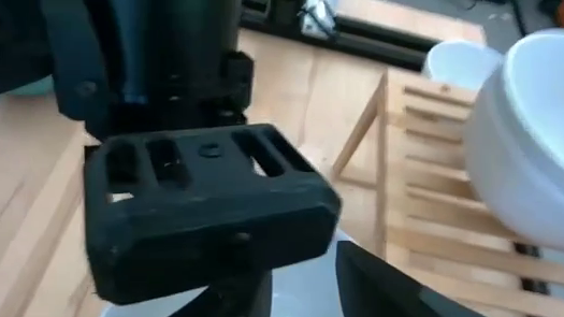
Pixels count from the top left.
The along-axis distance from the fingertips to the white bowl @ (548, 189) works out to 7.0 centimetres.
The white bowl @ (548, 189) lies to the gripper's right.
